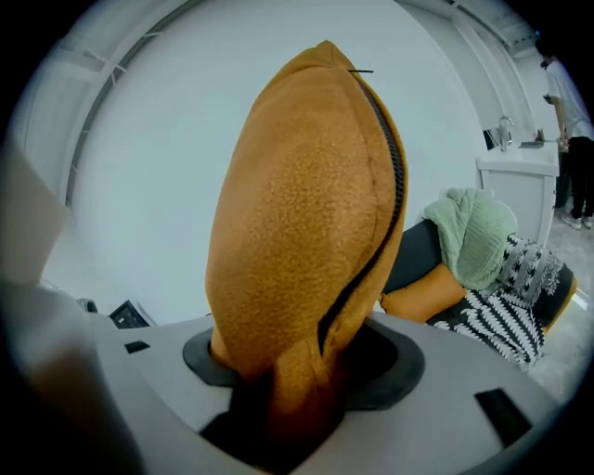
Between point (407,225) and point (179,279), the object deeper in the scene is point (179,279).
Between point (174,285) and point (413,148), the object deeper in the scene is point (174,285).
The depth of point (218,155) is 475mm.
